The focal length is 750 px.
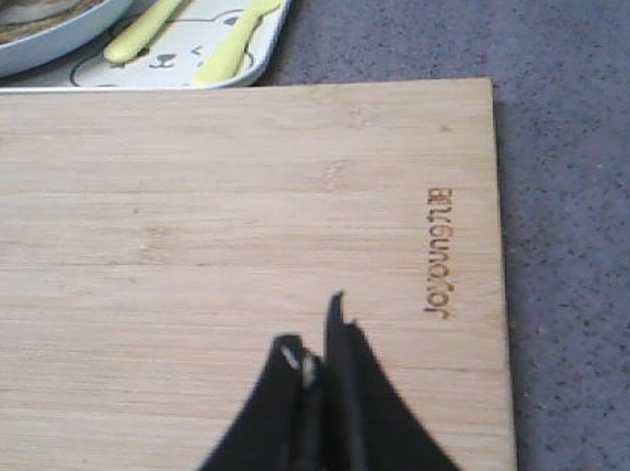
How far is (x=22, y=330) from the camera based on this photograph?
0.29 metres

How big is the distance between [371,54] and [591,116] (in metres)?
0.13

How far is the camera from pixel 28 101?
0.41 m

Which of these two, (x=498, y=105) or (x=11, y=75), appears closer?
(x=498, y=105)

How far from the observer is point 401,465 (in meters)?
0.08

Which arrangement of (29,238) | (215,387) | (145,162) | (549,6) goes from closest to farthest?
(215,387) < (29,238) < (145,162) < (549,6)

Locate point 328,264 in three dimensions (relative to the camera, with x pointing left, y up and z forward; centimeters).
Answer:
(-0.5, -1.1, 29.3)

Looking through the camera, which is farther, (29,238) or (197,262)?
(29,238)

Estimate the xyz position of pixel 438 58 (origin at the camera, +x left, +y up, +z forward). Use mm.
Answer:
(-69, 99, 417)

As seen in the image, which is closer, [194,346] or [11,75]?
[194,346]

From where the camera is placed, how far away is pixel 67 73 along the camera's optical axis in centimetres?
45.1

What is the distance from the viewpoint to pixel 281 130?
1.181 ft

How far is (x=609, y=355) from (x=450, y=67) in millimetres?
196

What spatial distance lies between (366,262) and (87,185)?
5.63 inches

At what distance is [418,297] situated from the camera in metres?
0.28

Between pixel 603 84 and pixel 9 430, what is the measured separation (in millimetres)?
311

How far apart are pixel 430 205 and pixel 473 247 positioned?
0.095 feet

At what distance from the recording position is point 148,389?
264 millimetres

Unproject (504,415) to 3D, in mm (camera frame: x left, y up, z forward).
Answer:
(-59, -55, 239)

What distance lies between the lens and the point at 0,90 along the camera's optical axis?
424mm

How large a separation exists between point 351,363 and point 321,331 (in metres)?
0.17

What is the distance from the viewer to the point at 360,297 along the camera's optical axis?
279 millimetres

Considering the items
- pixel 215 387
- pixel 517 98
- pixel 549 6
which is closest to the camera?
pixel 215 387
